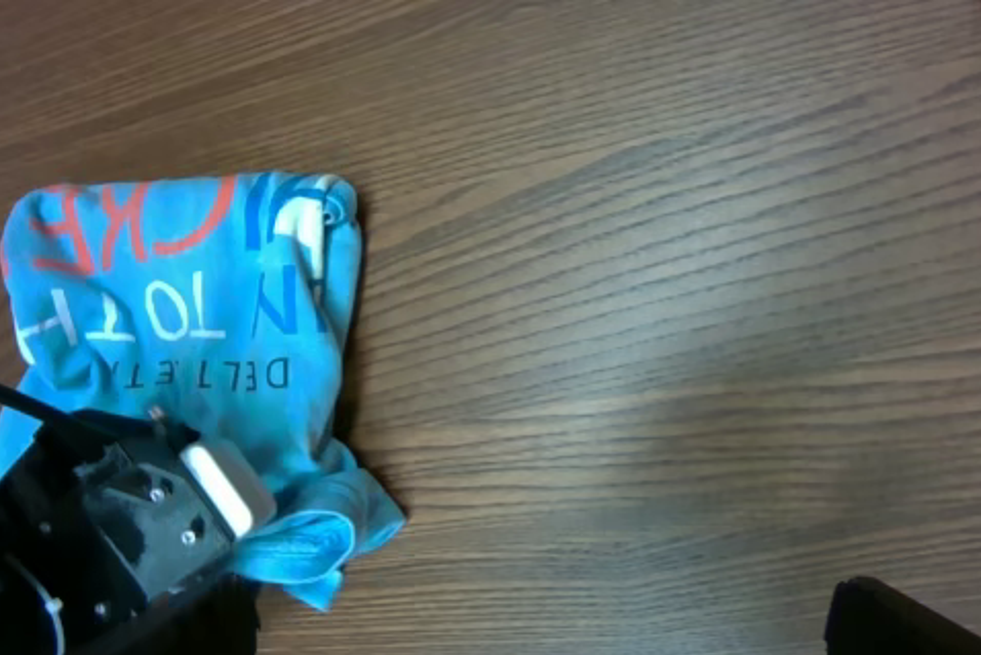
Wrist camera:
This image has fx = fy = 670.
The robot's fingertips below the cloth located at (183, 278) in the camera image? Yes.
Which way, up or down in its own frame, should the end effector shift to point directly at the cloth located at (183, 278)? Down.
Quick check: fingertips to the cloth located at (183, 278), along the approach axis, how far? 0.25 m.
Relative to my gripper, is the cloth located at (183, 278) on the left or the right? Left.
